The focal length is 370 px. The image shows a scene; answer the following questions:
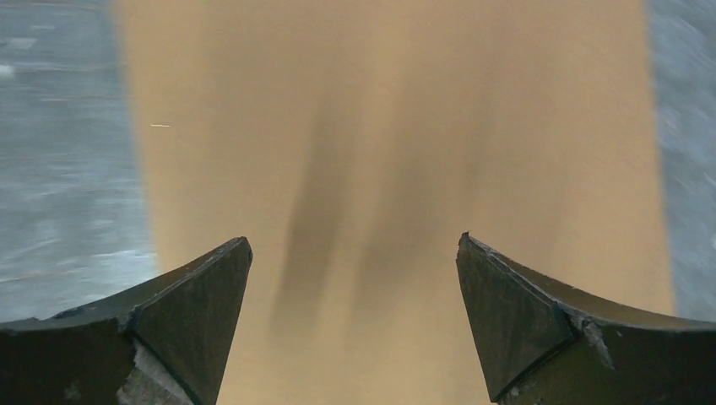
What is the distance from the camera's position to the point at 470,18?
21.3 centimetres

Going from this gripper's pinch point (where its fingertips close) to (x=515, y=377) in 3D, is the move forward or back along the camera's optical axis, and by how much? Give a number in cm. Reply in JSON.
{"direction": "back", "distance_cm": 5.4}

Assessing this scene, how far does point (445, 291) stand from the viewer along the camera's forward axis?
215mm

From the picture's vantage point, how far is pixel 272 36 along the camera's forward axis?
19.8 cm

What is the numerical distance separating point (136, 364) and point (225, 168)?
137mm

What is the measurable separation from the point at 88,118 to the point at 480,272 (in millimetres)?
205

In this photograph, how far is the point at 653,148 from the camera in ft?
0.754

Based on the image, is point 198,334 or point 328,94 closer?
point 198,334

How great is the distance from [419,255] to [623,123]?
0.506 feet

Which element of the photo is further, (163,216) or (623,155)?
(623,155)

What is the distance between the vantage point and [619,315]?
6.9 cm

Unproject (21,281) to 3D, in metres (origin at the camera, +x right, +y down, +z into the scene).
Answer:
(-0.173, 0.040, 0.187)

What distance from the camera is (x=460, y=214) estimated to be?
0.705ft

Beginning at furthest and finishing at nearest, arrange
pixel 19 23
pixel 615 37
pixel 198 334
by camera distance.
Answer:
pixel 615 37 → pixel 19 23 → pixel 198 334

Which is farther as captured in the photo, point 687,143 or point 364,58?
point 687,143

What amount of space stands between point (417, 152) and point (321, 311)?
0.106 m

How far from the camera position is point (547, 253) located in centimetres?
22.2

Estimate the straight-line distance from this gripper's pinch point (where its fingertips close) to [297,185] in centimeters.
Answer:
6.7

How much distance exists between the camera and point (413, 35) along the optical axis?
0.208 meters

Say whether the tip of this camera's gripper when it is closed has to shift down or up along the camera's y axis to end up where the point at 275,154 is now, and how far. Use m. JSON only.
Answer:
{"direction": "up", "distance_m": 0.044}

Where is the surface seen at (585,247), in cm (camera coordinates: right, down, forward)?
(14.3, 2.7, 22.5)

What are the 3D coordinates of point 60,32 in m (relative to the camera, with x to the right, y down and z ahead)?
(-0.153, -0.089, 0.187)

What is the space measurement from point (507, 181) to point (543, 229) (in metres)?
0.037

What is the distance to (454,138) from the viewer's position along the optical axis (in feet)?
0.700

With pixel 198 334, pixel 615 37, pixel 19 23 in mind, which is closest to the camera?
pixel 198 334

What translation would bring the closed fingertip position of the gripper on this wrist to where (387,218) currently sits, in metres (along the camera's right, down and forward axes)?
(0.019, -0.009, 0.060)

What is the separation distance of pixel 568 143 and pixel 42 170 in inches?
11.63
